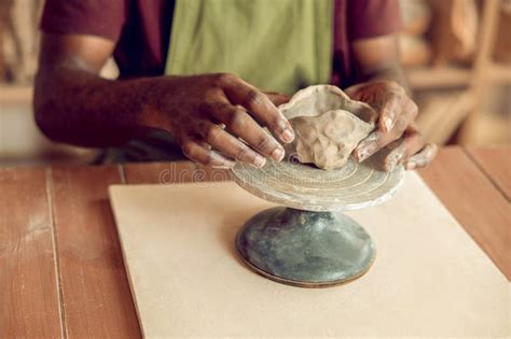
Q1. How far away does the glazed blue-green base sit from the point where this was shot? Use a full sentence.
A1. Measured from the camera, the glazed blue-green base is 5.0ft away.

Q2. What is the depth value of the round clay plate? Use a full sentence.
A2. The round clay plate sits 4.9ft from the camera.

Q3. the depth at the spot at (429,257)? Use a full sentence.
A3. In camera coordinates, the spot at (429,257) has a depth of 5.2ft.

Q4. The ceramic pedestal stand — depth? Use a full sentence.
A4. The distance between the lens and the ceramic pedestal stand is 5.1ft.

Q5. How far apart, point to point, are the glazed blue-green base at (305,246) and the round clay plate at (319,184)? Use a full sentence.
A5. The estimated distance from the round clay plate at (319,184) to the glazed blue-green base at (305,246) is 0.3ft.

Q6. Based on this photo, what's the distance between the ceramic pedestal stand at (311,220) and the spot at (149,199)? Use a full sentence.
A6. The distance separating the ceramic pedestal stand at (311,220) and the spot at (149,199) is roughly 0.8ft.

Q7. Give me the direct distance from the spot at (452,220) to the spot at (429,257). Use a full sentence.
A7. distance from the spot at (452,220) to the spot at (429,257) is roughly 0.4ft

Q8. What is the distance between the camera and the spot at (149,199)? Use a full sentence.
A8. The camera is separated from the spot at (149,199) by 5.6ft.

